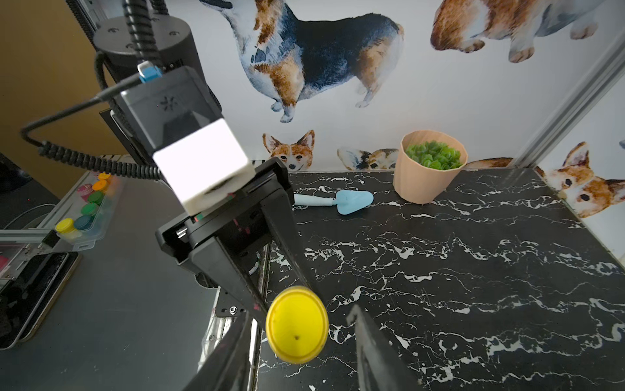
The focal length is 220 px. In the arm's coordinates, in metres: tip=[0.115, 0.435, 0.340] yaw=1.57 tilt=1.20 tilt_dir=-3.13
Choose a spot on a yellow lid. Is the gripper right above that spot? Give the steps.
Yellow lid: pixel (296, 327)
Going straight down, the gripper lands at: (305, 335)
Offset right in the picture ≈ -0.005 m
Offset up in the picture ≈ 0.003 m
Picture right, in the arm's axes = (cos(yaw), sin(yaw)) = (cos(1.57), sin(1.57)) = (0.001, 1.000)
Picture up, in the arm's axes = (-sin(yaw), cos(yaw)) = (-1.000, 0.001)
Move = offset right × picture right + offset up × picture up = -0.005 × (0.001, 1.000) + 0.003 × (-1.000, 0.001) = (-0.003, -0.005) m
Target = tip + move = (0.115, 0.435) + (-0.003, -0.005) = (0.112, 0.430) m
Distance to move = √((-0.003)² + (-0.005)²) = 0.006 m
Lined up (within 0.02 m)? 0.006 < 0.02, so yes
